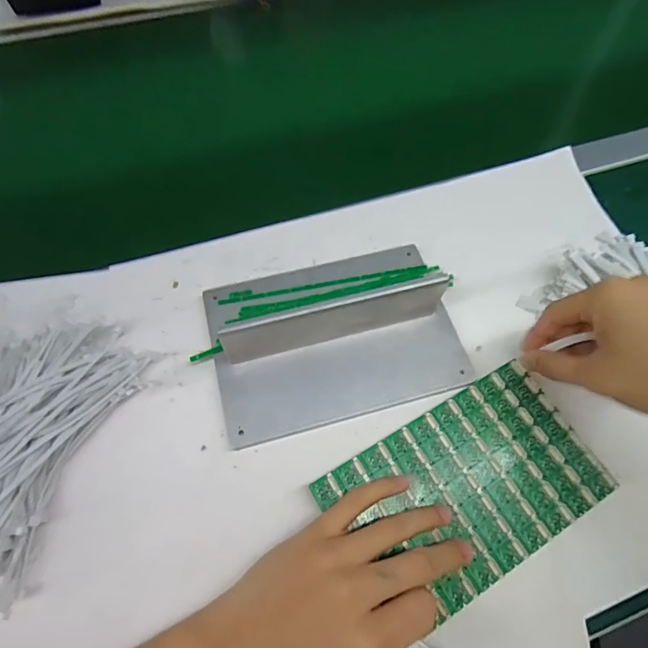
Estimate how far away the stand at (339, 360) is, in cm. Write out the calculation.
Edges: (215, 369), (448, 313)
Real size ~ 19.2 cm
Apparent size = sqrt((448 - 215)**2 + (369 - 313)**2) = 240 px
Focal length ~ 420 px
Distance = focal length * real size / apparent size = 420 * 19.2 / 240 = 33.6 cm
